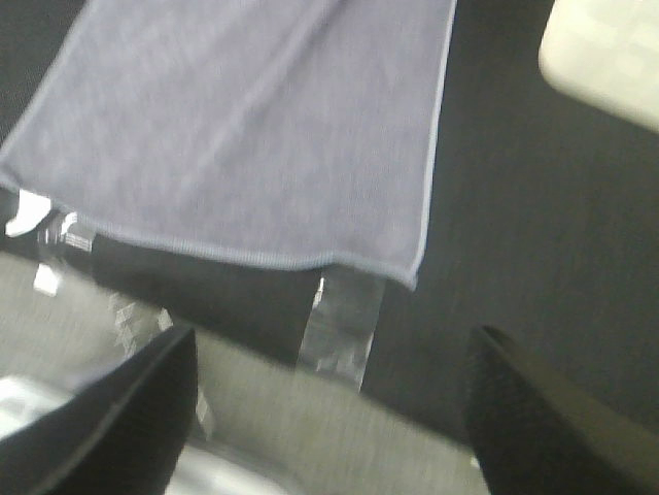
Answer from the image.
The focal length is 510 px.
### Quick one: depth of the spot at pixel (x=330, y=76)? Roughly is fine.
Approximately 15 inches.

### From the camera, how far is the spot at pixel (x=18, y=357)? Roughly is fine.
It's 13 inches away.

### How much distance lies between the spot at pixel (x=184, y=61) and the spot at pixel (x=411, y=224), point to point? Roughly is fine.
Close to 8 inches.

